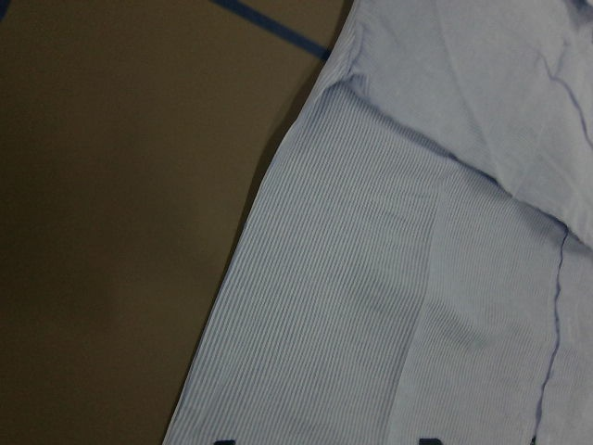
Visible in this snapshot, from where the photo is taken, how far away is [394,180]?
12.33 inches

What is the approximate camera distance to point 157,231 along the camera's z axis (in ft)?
0.802

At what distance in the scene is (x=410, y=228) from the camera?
1.029ft

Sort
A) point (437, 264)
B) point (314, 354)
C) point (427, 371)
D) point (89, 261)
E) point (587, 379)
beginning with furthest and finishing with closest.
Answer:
point (587, 379), point (437, 264), point (427, 371), point (314, 354), point (89, 261)

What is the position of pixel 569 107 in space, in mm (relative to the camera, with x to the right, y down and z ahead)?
(256, -111, 404)

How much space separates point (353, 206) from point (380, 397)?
128mm

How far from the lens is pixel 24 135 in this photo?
22.4 centimetres

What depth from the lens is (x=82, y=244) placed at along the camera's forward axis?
22.8cm

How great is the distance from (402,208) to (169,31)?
0.194 metres

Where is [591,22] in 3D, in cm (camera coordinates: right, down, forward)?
(30.3, -20.8, 43.9)

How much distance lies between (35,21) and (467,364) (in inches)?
13.62

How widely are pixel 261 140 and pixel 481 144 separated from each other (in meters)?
0.184

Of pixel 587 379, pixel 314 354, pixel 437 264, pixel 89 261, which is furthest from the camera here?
pixel 587 379

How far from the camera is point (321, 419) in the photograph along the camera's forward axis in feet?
0.881

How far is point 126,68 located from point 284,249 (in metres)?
0.142

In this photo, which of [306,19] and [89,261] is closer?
[89,261]

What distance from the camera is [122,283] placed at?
0.234m

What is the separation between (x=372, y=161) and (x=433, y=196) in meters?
0.058

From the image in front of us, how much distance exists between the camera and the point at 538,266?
358 mm

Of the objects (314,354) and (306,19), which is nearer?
(314,354)

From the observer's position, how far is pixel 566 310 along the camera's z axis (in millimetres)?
358

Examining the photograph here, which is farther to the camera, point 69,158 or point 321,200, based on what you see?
point 321,200

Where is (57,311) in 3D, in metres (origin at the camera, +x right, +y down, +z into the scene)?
(-0.122, 0.044, 0.220)
